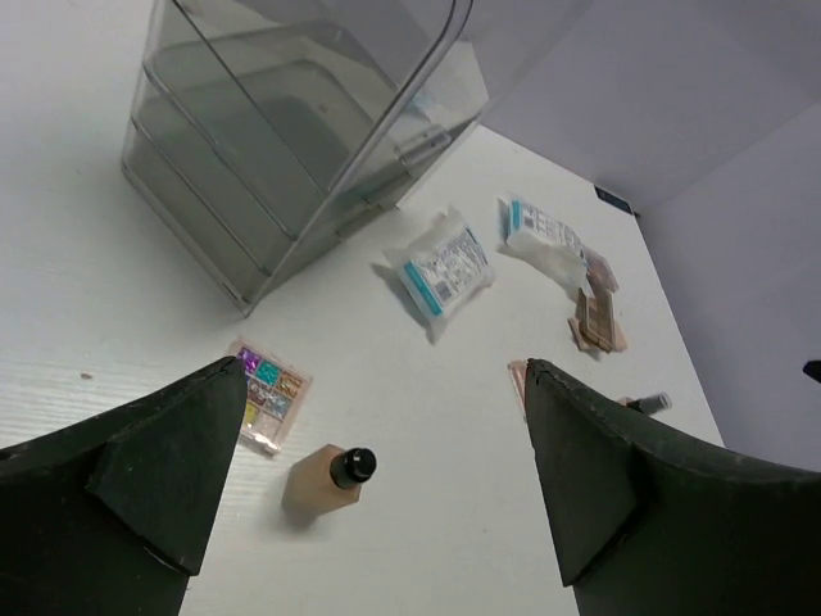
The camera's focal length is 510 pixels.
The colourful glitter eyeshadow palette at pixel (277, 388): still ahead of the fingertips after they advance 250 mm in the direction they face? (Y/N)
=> N
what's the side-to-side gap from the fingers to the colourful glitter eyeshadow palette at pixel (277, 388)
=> 0.095 m left, more or less.
